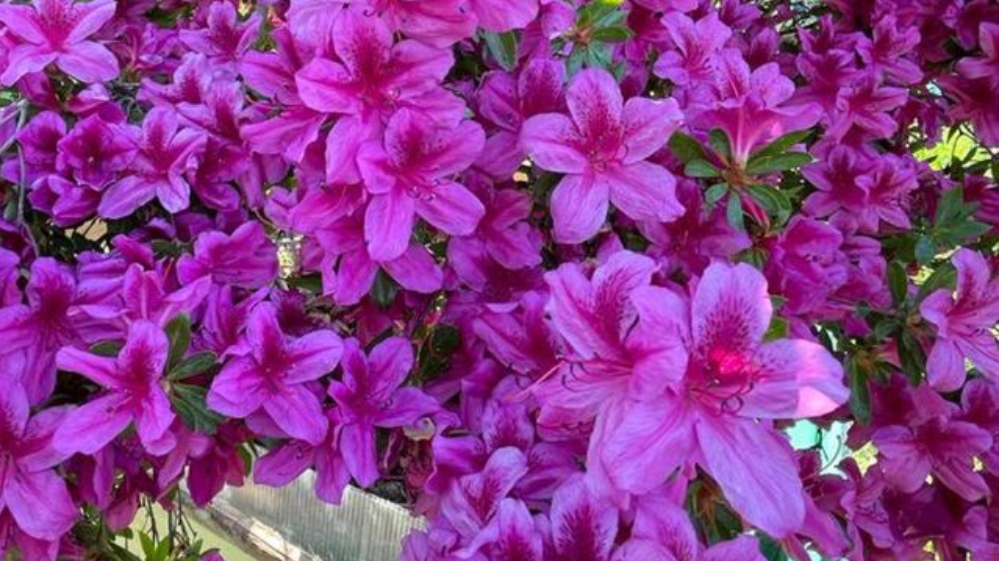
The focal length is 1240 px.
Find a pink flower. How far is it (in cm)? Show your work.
Position in the image: (727, 405)
Edge pixels: (649, 489), (765, 280)
Span in the image = sqrt((765 - 649)^2 + (489 - 280)^2) = 239 px
Real span: about 8.2 cm
Depth = focal length * real span / span in the image = 1240 * 8.2 / 239 = 42.5 cm
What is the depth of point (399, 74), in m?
0.48
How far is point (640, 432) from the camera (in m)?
0.42
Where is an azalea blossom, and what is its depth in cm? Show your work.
Position in the image: (604, 155)
Edge pixels: (593, 69), (602, 225)
Span in the image = sqrt((602 - 593)^2 + (225 - 69)^2) = 156 px
Real span: about 6.5 cm
Depth = focal length * real span / span in the image = 1240 * 6.5 / 156 = 51.7 cm
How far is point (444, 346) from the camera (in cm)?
58.5
